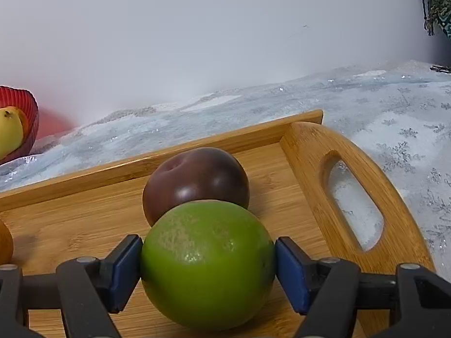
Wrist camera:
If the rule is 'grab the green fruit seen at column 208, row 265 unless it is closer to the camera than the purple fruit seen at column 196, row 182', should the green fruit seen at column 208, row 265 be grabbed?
No
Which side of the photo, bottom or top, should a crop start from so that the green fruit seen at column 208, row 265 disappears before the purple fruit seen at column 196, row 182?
Bottom
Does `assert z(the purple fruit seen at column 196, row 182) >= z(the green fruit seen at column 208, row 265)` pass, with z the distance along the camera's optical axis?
Yes
